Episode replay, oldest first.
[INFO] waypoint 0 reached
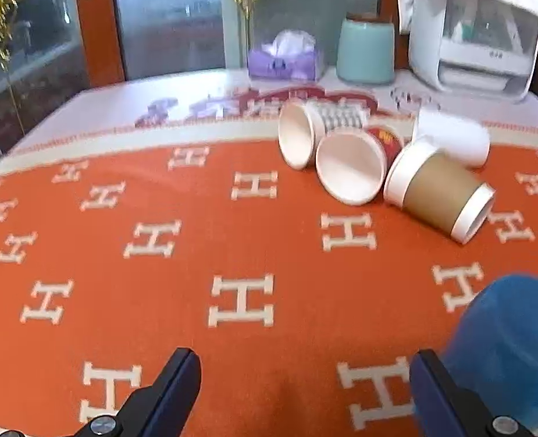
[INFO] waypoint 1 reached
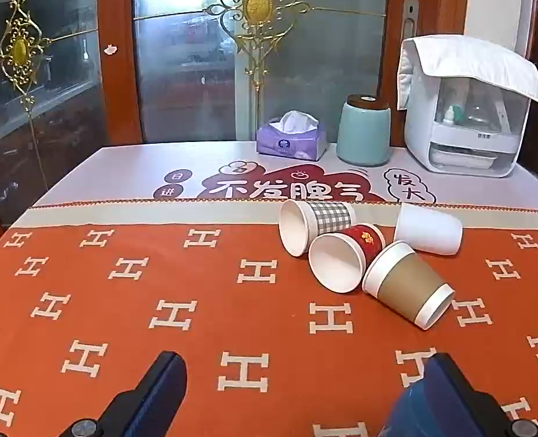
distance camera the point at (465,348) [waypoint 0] About 12.6 cm.
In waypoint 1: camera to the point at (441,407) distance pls About 8.9 cm.
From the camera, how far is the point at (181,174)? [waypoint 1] About 71.0 cm.
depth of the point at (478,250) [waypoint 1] About 47.9 cm.
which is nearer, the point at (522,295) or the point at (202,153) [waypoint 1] The point at (522,295).
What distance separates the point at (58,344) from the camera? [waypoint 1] About 34.2 cm.
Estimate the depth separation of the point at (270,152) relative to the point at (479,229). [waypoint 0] About 12.7 cm.
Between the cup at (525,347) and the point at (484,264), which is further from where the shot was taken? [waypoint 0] The point at (484,264).
